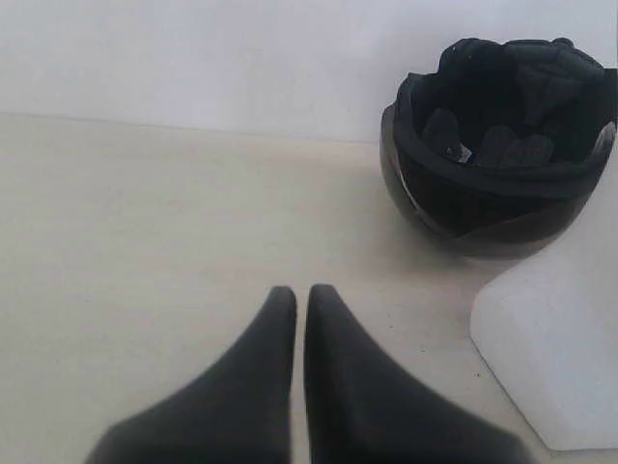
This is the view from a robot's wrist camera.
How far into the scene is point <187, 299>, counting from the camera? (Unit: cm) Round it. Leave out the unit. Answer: 36
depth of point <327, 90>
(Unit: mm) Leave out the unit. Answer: 610
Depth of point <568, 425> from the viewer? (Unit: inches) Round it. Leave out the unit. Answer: 11
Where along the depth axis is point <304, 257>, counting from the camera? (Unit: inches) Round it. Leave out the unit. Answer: 16
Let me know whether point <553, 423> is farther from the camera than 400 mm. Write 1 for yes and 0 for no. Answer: 0
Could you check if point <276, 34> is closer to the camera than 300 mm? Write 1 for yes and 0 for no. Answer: 0
